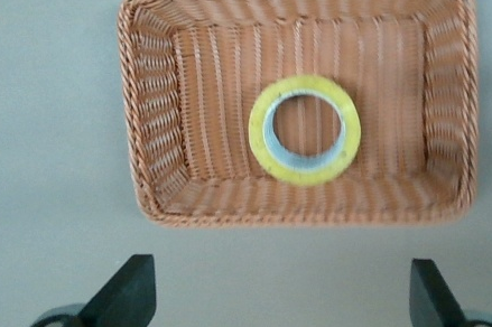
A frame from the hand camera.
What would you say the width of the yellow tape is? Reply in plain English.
It's about 4.4 inches across.
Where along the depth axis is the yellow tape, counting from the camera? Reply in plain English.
It's about 17.4 inches away.
